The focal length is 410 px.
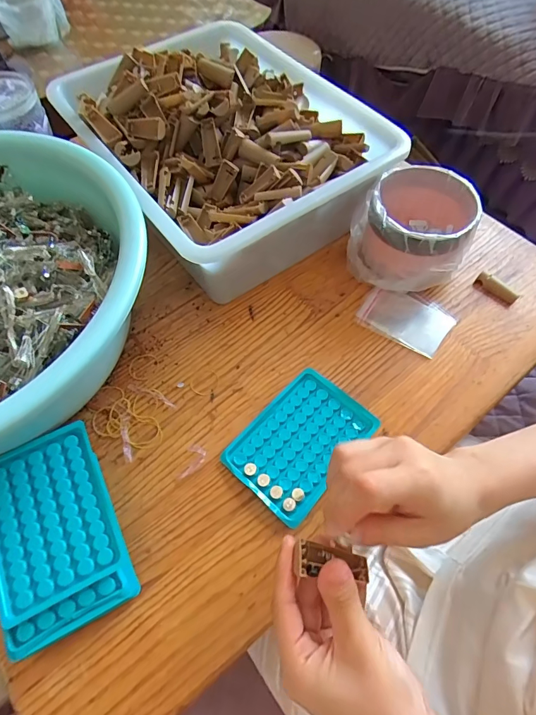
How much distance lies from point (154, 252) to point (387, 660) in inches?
18.36

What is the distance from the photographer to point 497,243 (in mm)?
517

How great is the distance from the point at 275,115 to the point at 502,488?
1.428 feet

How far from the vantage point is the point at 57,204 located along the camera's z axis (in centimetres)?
44.6

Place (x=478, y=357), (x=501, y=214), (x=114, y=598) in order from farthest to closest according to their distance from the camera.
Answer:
1. (x=501, y=214)
2. (x=478, y=357)
3. (x=114, y=598)

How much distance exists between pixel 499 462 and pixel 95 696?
0.342 meters

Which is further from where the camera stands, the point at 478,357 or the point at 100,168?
the point at 478,357

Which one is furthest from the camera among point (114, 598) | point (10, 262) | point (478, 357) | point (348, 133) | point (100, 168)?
point (348, 133)

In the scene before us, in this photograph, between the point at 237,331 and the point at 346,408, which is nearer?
the point at 346,408

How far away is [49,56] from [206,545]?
0.947 m

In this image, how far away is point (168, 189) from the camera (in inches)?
17.57

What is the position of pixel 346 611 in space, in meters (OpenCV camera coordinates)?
(0.044, 0.142, 0.231)

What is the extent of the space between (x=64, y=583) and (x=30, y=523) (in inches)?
2.21

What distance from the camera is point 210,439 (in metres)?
0.405

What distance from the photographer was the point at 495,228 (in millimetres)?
525

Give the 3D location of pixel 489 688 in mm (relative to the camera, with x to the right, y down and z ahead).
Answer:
(147, 218, 272)

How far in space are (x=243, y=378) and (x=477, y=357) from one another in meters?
0.254

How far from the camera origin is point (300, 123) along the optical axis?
0.471 metres

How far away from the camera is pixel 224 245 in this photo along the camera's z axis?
0.375m

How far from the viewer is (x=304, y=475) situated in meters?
0.383

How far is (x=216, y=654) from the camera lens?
12.74 inches

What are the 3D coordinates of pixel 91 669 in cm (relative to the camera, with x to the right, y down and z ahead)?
(-13.5, 23.9, 31.5)

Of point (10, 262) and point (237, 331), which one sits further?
point (237, 331)
